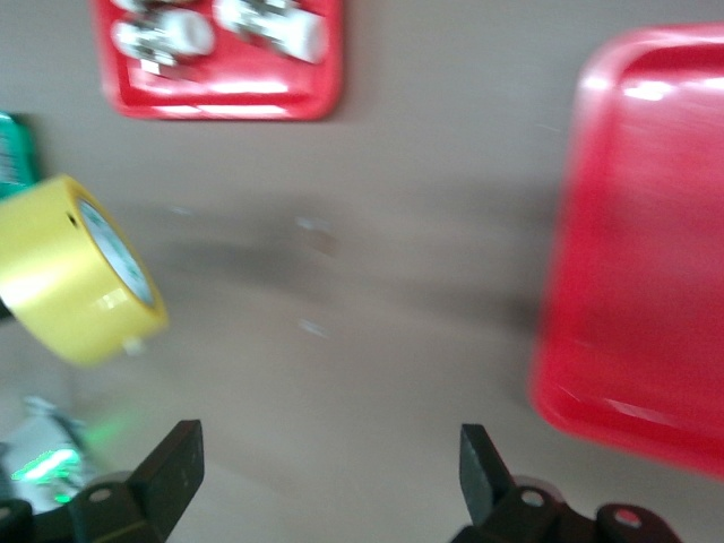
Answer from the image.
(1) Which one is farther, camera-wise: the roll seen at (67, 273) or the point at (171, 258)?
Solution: point at (171, 258)
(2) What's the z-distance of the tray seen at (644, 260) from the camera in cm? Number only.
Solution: 35.8
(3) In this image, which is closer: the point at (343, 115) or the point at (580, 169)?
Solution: point at (580, 169)
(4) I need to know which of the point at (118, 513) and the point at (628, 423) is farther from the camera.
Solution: point at (628, 423)
